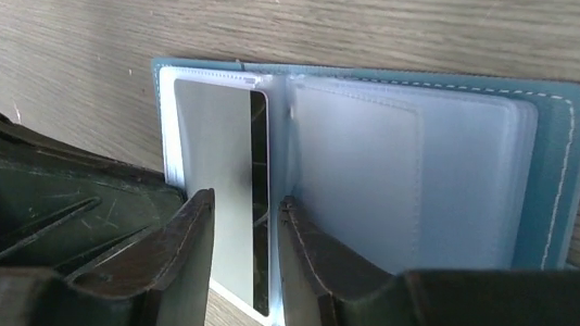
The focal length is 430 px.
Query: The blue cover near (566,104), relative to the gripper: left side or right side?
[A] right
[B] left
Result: A
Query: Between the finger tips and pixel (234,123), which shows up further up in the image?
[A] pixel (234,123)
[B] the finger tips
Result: A
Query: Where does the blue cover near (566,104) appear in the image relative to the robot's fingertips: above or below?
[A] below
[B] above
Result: B
